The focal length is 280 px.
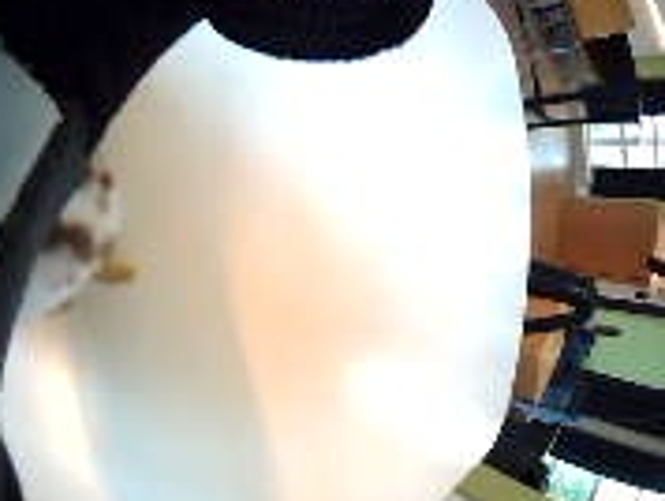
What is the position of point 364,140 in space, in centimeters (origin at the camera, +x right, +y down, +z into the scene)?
(1.8, -6.3, 15.7)

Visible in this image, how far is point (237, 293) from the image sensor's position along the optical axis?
123 mm

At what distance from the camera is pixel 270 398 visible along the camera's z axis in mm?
136

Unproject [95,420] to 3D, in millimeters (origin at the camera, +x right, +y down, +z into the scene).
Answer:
(-108, 74, 86)

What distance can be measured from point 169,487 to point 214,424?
51 mm

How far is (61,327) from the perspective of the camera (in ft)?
0.261

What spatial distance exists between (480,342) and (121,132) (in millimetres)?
337

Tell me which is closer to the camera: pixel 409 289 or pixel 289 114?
pixel 289 114

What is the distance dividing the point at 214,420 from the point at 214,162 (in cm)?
12.5

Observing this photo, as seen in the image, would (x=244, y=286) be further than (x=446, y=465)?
No

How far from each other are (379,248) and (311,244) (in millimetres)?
47

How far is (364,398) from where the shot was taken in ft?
0.580

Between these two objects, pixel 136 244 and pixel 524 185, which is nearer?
pixel 136 244

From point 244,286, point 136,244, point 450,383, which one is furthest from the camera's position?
point 450,383

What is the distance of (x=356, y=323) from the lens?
0.166m

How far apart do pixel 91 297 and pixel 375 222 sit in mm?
148

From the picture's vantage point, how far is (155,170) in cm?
10.0

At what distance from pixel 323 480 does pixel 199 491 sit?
0.300ft

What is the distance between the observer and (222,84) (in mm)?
112

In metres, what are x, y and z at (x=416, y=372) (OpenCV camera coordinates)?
(0.069, 0.096, 0.209)

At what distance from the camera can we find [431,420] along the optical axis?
0.784 ft

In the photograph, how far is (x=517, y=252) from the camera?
0.310 meters

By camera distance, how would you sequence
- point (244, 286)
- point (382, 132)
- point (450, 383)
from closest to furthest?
point (244, 286) → point (382, 132) → point (450, 383)
